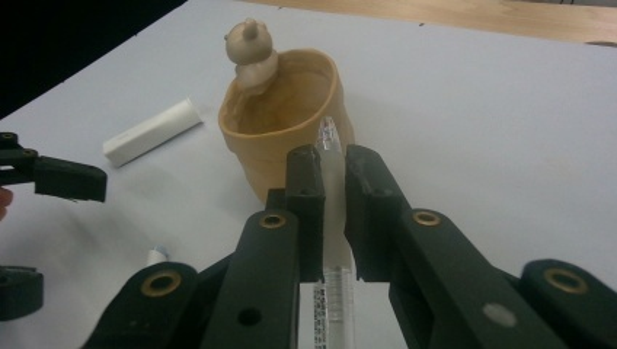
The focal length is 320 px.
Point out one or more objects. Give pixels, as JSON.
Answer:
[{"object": "clear pen", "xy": [331, 150]}]

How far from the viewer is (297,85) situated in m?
0.209

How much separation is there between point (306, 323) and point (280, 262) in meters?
0.127

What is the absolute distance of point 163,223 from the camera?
9.18 inches

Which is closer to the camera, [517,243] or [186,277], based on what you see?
[186,277]

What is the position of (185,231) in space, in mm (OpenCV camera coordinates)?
(-87, 41, 224)

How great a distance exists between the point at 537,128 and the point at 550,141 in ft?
0.044

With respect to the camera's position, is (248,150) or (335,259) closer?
(335,259)

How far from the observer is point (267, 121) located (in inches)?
8.65

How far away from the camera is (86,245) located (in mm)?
236

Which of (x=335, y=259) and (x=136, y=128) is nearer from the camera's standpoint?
(x=335, y=259)

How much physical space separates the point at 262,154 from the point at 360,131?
110 millimetres

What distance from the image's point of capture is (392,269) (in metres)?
0.079

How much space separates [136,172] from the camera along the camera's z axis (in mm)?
277

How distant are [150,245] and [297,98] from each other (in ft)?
0.479

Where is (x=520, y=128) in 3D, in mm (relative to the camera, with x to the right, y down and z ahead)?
(146, -31, 216)

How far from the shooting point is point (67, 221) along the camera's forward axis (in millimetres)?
256

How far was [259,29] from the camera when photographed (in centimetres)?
17.3
